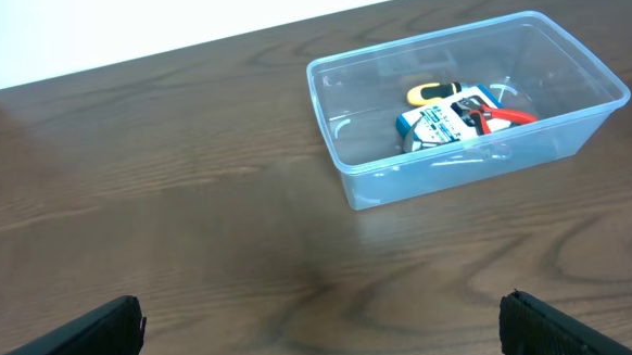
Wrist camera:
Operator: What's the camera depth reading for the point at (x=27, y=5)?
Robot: It's roughly 600 millimetres from the lens.
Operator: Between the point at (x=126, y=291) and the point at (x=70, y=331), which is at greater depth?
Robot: The point at (x=126, y=291) sits farther back.
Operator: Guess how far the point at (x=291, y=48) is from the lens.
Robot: It's about 649 millimetres away.
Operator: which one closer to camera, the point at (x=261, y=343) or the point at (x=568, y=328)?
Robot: the point at (x=568, y=328)
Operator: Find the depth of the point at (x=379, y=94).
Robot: Around 512 millimetres.
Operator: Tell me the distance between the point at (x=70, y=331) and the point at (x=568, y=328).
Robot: That's roughly 101 millimetres.
